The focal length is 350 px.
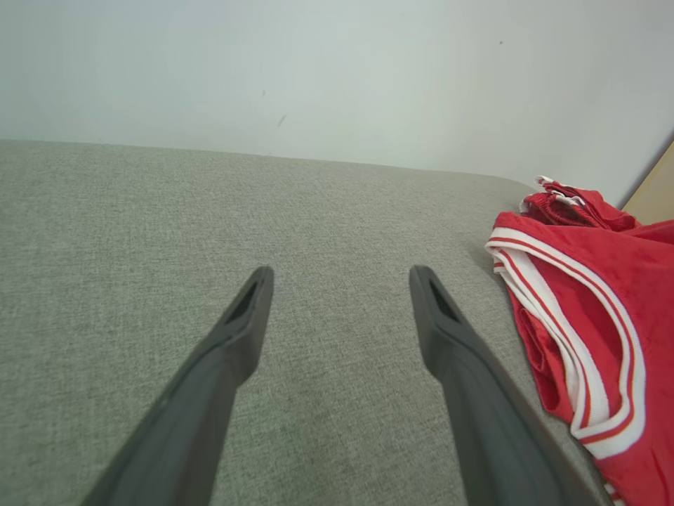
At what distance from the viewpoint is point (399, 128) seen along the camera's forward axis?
0.61 meters

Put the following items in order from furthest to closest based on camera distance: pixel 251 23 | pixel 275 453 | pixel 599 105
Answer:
pixel 599 105 → pixel 251 23 → pixel 275 453

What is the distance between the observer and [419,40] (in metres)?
0.53

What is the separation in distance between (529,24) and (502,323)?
61.6 centimetres

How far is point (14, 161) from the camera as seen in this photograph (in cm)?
23.5

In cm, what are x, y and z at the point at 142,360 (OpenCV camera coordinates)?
(-8.1, 4.5, 14.1)

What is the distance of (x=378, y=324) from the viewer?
201 millimetres

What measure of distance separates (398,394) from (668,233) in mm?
248

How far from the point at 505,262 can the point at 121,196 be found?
0.28m

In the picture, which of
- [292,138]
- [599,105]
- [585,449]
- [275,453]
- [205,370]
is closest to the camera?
[205,370]

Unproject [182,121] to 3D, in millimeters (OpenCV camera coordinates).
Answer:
(-212, -179, 458)

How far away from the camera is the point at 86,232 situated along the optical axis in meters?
0.19

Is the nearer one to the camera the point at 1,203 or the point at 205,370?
the point at 205,370

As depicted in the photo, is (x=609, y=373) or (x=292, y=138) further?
(x=292, y=138)

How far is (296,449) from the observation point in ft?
0.44

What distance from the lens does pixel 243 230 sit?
23.3cm

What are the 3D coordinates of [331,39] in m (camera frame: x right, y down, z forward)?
(-0.010, -0.304, 0.476)

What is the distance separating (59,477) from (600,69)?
99.4 centimetres

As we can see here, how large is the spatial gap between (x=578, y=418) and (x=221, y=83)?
1.655 feet

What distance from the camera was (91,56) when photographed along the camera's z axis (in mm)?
371

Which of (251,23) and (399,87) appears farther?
(399,87)

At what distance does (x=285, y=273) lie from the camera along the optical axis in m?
0.21

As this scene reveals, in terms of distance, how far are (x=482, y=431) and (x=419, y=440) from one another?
107 millimetres
